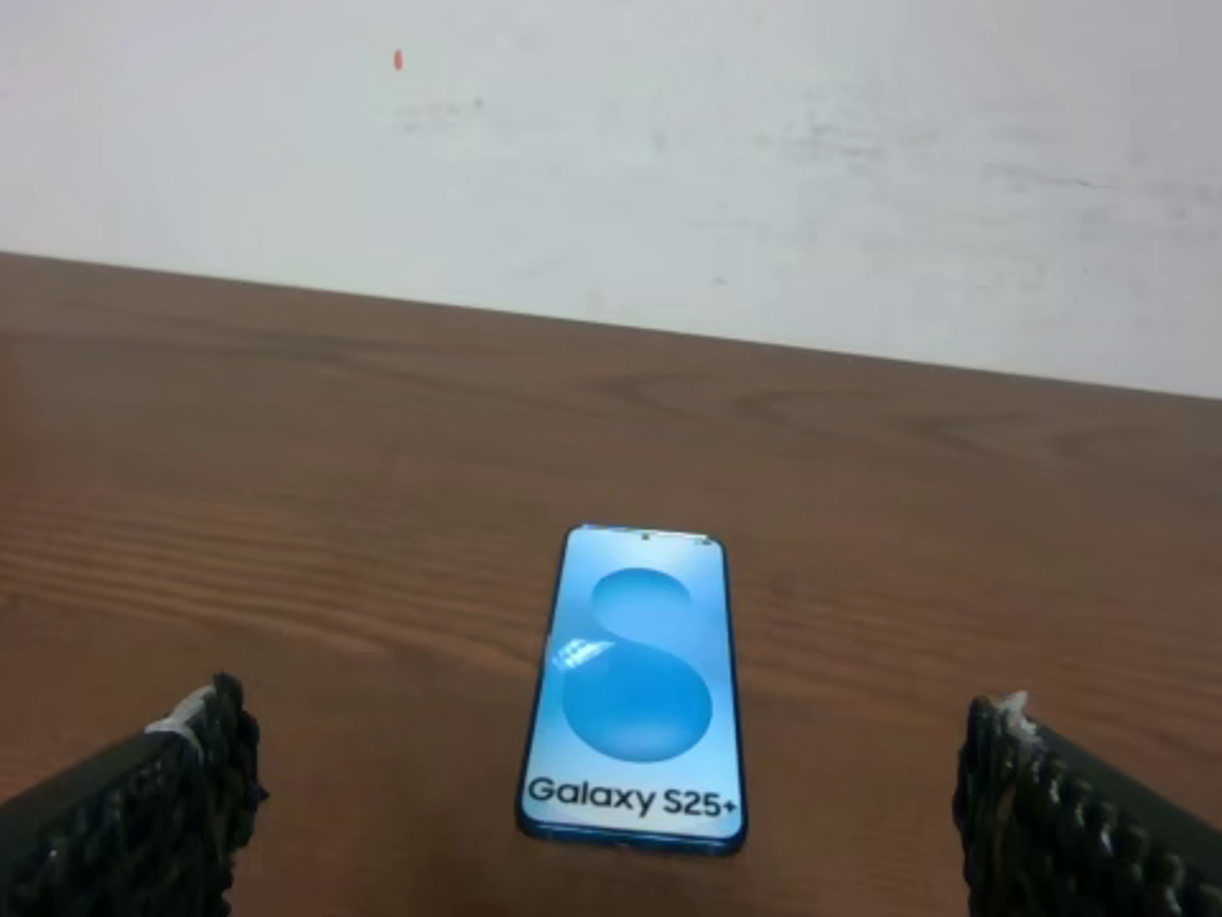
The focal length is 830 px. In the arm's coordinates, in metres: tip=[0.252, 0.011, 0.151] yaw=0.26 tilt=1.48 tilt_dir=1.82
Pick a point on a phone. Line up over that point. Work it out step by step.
Phone: pixel (635, 762)
Where the gripper would land: below the picture
Gap right in the picture ≈ 0.020 m
Gap up in the picture ≈ 0.122 m
Picture right, in the arm's axes = (cos(yaw), sin(yaw)) = (cos(0.26), sin(0.26)) = (0.966, 0.257)
Picture up, in the arm's axes = (-sin(yaw), cos(yaw)) = (-0.257, 0.966)
Move = gap right × picture right + gap up × picture up = 0.020 × (0.966, 0.257) + 0.122 × (-0.257, 0.966) = (-0.012, 0.123) m
Target = tip + move = (0.252, 0.011) + (-0.012, 0.123) = (0.240, 0.134) m
Distance to move = √((-0.012)² + 0.123²) = 0.124 m
Lined up before the move (within 0.02 m)? 0.124 ≥ 0.02, so no
